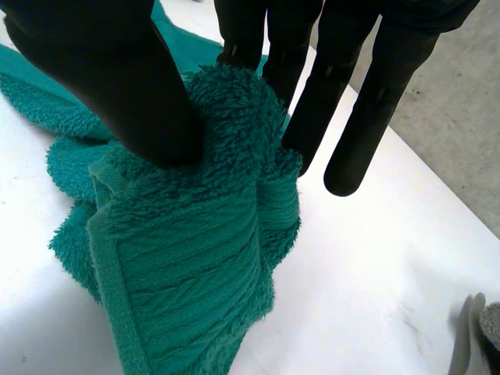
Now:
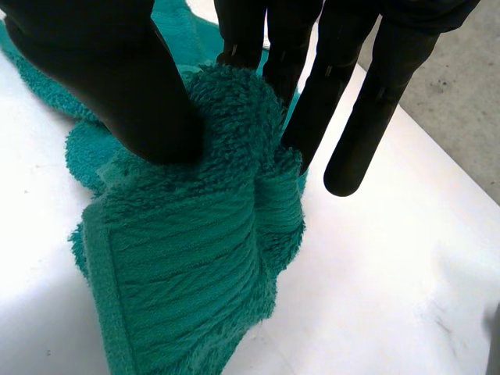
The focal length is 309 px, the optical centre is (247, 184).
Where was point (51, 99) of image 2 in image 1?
[32, 115]
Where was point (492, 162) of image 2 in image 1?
[462, 167]
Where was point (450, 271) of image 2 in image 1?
[419, 273]
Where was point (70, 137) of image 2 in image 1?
[51, 152]
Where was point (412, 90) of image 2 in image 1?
hidden
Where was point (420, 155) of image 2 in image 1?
[395, 162]
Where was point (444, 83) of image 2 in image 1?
[418, 92]
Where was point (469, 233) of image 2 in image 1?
[439, 236]
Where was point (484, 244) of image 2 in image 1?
[453, 246]
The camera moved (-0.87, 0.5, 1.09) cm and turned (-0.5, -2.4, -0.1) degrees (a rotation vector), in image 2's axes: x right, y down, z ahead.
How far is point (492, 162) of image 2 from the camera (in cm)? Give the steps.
Same point in image 1: (462, 167)
Lens distortion: small
With the camera's turn undone = (462, 167) rotated by (0.5, 2.4, 0.1) degrees = (482, 164)
Parallax in x = 482 - 492 = -10 px
Pixels from centre = 482 - 247 = 235 px
Depth = (focal length × move right - pixels from centre × move ahead) / parallax = (309 × (-0.87) - 235 × 1.09) / (-10) = (-268.83 - 256.15) / (-10) = -524.98 / (-10) = 52.5 cm
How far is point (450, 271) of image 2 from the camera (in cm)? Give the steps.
Same point in image 1: (419, 273)
Lens distortion: small
With the camera's turn undone = (419, 273) rotated by (0.5, 2.4, 0.1) degrees = (436, 273)
Parallax in x = 436 - 450 = -14 px
Pixels from centre = 436 - 247 = 189 px
Depth = (focal length × move right - pixels from centre × move ahead) / parallax = (309 × (-0.87) - 189 × 1.09) / (-14) = (-268.83 - 206.01) / (-14) = -474.84 / (-14) = 33.9 cm
